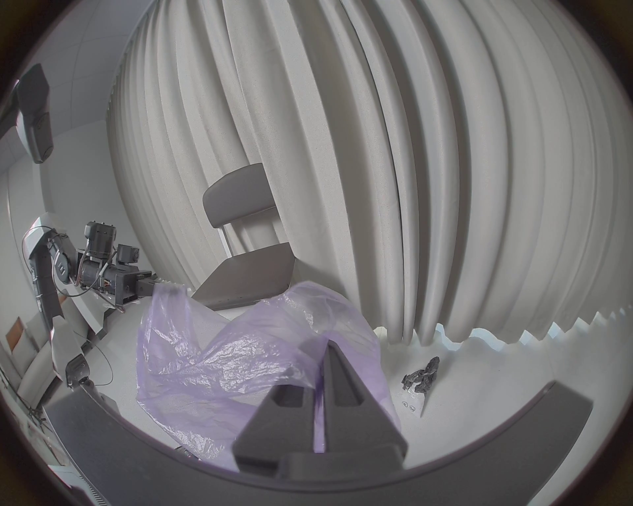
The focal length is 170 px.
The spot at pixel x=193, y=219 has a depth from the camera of 89 centimetres.
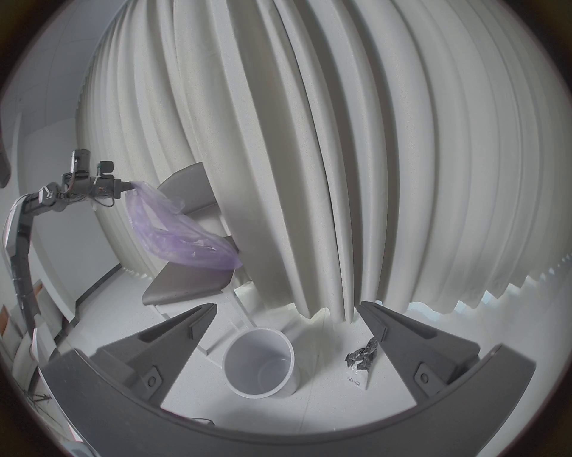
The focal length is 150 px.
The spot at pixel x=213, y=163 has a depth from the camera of 46 centimetres.
